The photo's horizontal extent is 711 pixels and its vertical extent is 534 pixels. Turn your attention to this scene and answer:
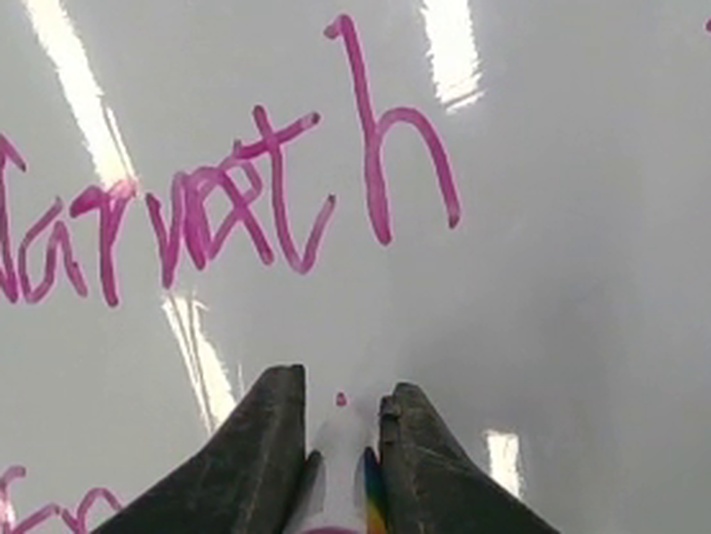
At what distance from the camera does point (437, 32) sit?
19.3 centimetres

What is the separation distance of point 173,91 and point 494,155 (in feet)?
0.221

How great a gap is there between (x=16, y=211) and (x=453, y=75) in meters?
0.100

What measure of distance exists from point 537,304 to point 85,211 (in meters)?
0.098

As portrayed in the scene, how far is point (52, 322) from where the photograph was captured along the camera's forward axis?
0.224 m

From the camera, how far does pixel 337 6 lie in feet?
0.644

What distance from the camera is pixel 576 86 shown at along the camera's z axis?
188 millimetres

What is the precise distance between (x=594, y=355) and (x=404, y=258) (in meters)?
0.042

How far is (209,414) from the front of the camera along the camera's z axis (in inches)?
8.57

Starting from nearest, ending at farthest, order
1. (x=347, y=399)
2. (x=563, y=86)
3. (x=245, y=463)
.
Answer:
(x=245, y=463) < (x=563, y=86) < (x=347, y=399)

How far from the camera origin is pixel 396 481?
0.103m

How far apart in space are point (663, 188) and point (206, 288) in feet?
0.310

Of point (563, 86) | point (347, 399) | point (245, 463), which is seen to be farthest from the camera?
point (347, 399)

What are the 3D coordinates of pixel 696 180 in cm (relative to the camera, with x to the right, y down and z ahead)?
(6.3, -1.6, 18.5)

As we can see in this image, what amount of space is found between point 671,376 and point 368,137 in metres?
0.074

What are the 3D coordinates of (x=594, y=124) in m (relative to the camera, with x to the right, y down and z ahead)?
(0.045, -0.027, 0.188)

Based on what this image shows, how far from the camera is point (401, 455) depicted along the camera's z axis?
0.111m

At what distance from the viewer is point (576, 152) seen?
0.190m

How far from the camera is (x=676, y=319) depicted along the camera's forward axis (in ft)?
0.621

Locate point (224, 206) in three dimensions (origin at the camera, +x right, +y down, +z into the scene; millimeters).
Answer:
(-27, -12, 209)

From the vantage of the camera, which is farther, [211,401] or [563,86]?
[211,401]

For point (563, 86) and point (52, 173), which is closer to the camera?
point (563, 86)

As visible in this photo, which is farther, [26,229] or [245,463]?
[26,229]
